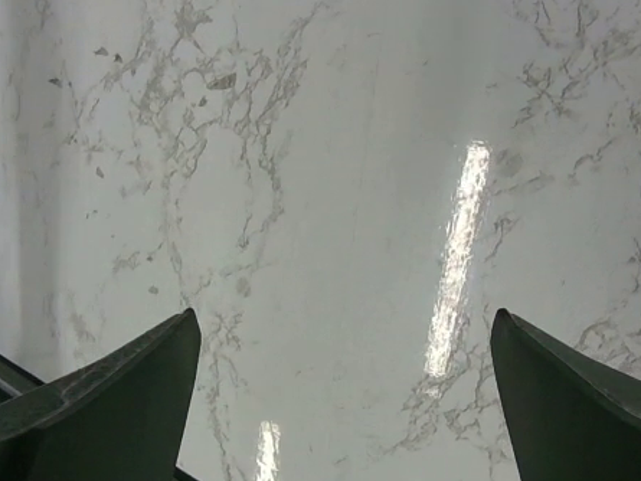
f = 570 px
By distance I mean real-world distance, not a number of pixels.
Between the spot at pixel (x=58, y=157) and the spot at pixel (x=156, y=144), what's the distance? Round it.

12 centimeters

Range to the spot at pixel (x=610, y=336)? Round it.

25 centimeters

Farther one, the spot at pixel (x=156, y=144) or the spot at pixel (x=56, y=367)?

the spot at pixel (x=56, y=367)

